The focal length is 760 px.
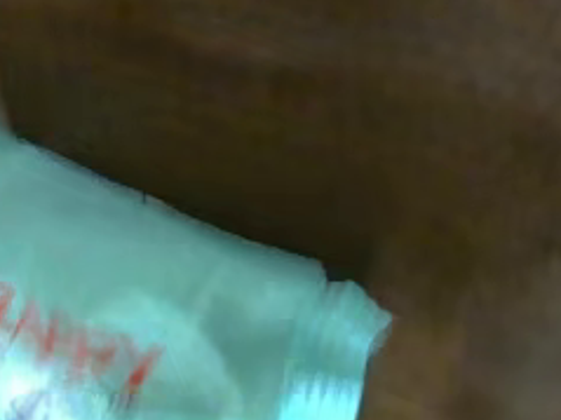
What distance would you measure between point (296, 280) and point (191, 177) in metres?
0.030

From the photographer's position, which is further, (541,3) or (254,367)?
(254,367)

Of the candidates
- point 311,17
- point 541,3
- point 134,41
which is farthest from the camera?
point 134,41

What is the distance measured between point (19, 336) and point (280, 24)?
0.068m

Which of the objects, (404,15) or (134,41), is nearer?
(404,15)

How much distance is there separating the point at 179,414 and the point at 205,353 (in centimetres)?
1.0

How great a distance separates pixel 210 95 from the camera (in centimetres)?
12.5

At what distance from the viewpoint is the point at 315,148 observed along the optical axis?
0.112m

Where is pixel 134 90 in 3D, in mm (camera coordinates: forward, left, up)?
(137, 25, 21)

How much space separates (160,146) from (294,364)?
48 millimetres

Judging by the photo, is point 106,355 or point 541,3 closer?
point 541,3

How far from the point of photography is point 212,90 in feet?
0.406

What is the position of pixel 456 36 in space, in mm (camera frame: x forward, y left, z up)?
(93, -21, 21)

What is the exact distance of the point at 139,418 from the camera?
0.118 m

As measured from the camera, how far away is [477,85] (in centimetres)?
9.3

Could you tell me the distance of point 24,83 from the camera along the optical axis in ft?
0.528

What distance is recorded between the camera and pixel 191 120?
0.424ft

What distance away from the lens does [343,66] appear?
0.345ft

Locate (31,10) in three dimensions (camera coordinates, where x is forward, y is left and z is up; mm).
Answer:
(151, 47, 38)

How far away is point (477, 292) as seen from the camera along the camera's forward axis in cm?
10.0

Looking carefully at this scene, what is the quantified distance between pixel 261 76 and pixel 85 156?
0.172 ft

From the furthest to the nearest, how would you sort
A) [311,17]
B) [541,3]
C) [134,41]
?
1. [134,41]
2. [311,17]
3. [541,3]

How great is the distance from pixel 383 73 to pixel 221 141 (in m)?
0.034
